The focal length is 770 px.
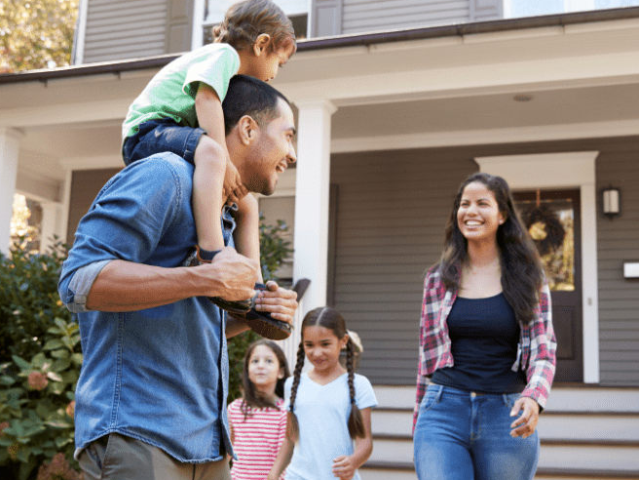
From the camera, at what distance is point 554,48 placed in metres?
6.50

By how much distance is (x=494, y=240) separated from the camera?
3.03m

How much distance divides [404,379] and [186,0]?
5.72 m

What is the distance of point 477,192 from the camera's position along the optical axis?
3.00 meters

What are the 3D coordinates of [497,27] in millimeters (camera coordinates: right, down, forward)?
(1469, -1751, 6289)

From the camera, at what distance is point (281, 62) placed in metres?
2.01

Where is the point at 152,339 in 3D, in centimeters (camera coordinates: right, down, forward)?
(-30, 18, 139)

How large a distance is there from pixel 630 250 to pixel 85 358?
25.6 feet

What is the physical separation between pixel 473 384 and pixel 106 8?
9720 mm

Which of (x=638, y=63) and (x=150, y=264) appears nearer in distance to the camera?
(x=150, y=264)

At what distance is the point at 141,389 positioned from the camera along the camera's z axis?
4.48 feet

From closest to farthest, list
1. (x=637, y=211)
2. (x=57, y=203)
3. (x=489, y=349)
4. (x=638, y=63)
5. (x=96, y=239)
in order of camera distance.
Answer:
(x=96, y=239)
(x=489, y=349)
(x=638, y=63)
(x=637, y=211)
(x=57, y=203)

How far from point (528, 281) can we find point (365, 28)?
23.8 ft

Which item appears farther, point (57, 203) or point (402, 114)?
point (57, 203)

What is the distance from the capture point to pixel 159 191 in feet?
4.53

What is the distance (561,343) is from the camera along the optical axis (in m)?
8.45

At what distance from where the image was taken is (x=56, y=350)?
5903 mm

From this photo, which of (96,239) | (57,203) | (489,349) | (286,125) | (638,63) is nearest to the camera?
(96,239)

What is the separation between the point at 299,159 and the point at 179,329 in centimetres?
582

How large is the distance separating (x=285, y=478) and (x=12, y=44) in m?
17.1

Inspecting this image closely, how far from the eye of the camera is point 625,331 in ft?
26.7

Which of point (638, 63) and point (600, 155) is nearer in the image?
point (638, 63)

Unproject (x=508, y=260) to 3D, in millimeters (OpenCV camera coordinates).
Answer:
(736, 81, 2944)
